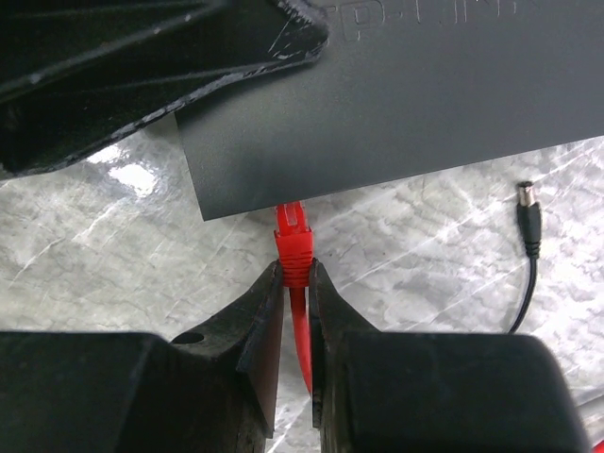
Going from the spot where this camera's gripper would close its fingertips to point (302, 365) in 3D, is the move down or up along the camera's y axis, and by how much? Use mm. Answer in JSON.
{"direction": "down", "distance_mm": 40}

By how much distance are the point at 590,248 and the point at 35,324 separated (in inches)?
9.56

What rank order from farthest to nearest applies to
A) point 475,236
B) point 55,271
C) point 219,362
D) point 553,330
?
point 553,330 → point 475,236 → point 55,271 → point 219,362

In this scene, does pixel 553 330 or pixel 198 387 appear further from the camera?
pixel 553 330

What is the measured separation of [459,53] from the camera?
116 mm

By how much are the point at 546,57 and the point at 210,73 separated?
0.352 ft

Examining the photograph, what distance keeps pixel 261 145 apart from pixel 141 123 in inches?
1.53

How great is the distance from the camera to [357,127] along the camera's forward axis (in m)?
0.117

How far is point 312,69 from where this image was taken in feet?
0.361

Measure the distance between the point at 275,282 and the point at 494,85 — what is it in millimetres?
96

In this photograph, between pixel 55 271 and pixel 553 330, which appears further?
pixel 553 330

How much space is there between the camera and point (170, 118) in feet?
0.427

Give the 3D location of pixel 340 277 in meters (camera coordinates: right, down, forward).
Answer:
(0.013, 0.022, 0.157)

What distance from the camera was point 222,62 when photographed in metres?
0.086

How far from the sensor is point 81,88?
0.249 ft

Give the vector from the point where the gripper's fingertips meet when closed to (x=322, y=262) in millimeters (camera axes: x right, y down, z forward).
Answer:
(11, -3, 5)

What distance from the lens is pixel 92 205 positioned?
134 mm

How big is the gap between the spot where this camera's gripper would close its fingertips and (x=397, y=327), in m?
0.057

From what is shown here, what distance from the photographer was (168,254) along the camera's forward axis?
5.63 inches

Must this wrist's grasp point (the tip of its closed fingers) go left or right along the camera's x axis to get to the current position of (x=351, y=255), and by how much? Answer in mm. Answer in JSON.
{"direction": "right", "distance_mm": 23}

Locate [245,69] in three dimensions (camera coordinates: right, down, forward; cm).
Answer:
(-1.6, -3.8, 9.2)

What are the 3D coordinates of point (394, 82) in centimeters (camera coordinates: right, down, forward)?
(2.7, -4.4, 11.5)

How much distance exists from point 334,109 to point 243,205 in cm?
4.1

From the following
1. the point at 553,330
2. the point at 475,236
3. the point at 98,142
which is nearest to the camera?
the point at 98,142

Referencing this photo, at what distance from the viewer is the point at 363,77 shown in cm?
11.3

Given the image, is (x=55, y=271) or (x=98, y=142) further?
(x=55, y=271)

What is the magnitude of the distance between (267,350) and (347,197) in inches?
2.98
